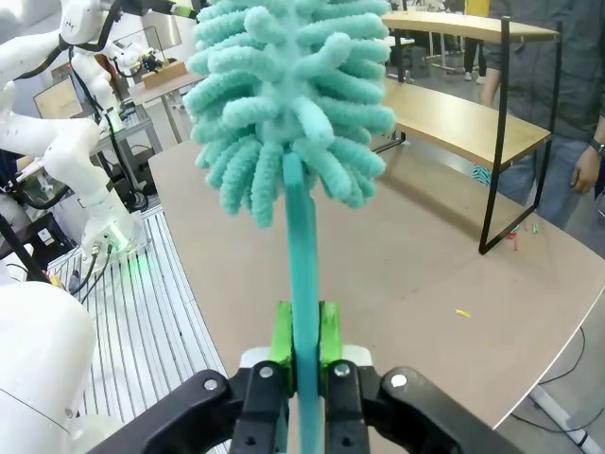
**Compute the norm of the vector from the point at [422, 225] to the teal fluffy duster at [285, 96].
A: 149.3 centimeters
B: 53.3 centimeters
C: 89.2 centimeters**
B: 53.3 centimeters

**Along the viewing direction, how far away is the teal fluffy duster at [285, 96]?
A: 19.9 centimeters
B: 9.6 centimeters**
B: 9.6 centimeters

**I need to know which is nearer the camera, the point at [311, 427] or the point at [482, 394].
A: the point at [311, 427]
B: the point at [482, 394]**
A: the point at [311, 427]

